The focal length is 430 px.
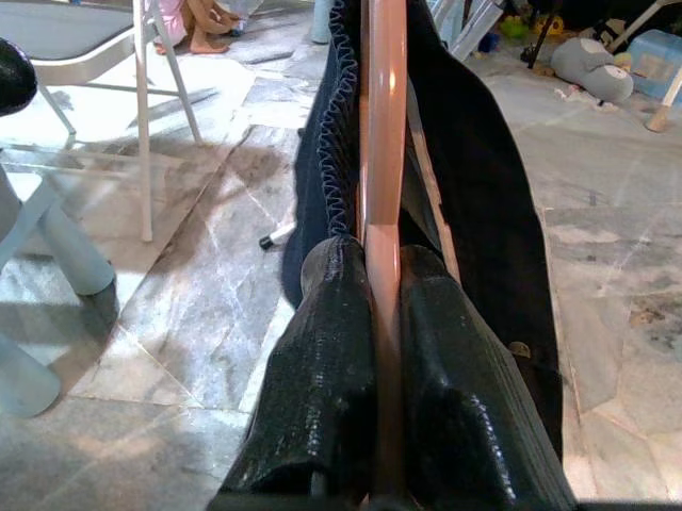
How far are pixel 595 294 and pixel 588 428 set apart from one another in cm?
34.9

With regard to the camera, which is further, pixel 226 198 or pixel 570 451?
pixel 226 198

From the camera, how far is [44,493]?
0.694m

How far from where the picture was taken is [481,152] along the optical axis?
0.154 metres

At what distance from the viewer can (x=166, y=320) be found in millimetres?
916

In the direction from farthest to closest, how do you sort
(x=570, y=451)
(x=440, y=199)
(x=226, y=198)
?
1. (x=226, y=198)
2. (x=570, y=451)
3. (x=440, y=199)

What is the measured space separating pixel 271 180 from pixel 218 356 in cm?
56.0

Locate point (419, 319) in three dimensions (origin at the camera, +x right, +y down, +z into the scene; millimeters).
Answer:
(12, 10, 66)

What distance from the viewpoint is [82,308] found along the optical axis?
0.924 metres

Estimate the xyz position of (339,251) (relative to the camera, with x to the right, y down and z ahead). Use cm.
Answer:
(0.0, 0.0, 8.3)

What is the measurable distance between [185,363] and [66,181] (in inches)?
27.34

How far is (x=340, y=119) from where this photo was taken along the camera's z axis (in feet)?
0.357

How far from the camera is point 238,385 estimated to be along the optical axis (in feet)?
2.724

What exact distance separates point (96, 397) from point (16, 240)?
1.032ft

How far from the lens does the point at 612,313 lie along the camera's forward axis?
0.998 metres

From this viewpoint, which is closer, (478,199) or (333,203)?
(333,203)

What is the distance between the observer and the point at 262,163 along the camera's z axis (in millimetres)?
1290
